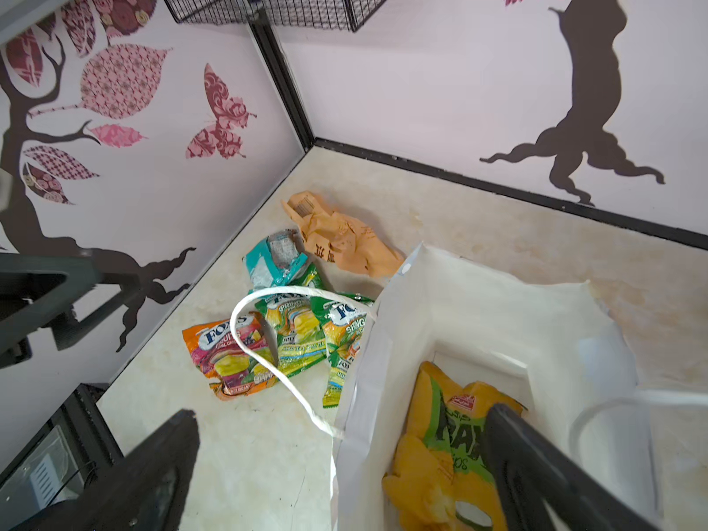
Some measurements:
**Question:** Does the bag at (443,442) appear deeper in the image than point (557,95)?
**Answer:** no

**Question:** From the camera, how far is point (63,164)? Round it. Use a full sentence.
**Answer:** Point (63,164) appears at a camera distance of 44 centimeters.

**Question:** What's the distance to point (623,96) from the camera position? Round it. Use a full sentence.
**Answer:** The distance between the lens and point (623,96) is 40 centimeters.

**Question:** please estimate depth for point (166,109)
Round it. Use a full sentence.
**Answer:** The camera sees point (166,109) at a depth of 53 centimeters.

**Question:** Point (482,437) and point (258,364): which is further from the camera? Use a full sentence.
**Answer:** Given point (482,437) and point (258,364), the farther one from the lens is point (258,364).

